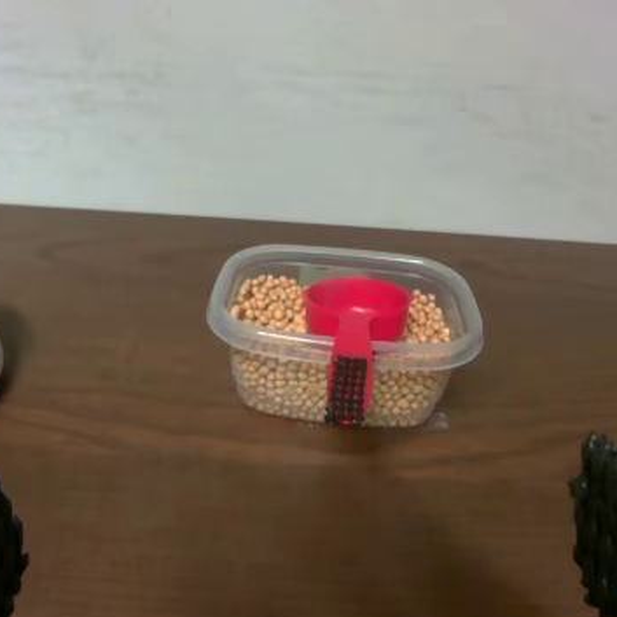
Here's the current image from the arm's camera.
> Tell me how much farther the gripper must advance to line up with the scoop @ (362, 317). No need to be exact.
Roughly 22 cm.
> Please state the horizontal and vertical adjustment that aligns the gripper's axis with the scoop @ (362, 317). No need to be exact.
Right 5 cm and down 7 cm.
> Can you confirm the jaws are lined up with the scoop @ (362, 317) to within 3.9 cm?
No.
